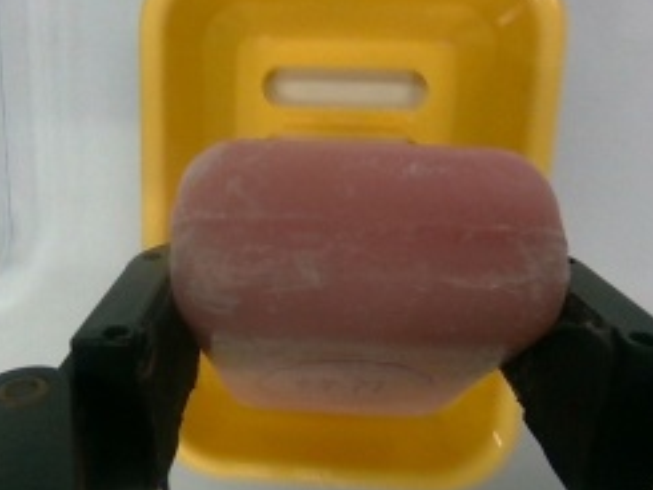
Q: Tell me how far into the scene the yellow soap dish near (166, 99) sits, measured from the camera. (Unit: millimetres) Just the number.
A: 132
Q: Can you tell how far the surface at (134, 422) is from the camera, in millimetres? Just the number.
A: 68
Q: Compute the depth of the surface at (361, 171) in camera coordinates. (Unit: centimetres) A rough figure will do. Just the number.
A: 8
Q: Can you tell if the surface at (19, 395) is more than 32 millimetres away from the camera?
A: yes
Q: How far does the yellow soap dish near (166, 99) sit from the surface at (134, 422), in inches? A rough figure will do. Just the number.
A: 3
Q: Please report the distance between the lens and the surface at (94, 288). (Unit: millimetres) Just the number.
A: 175
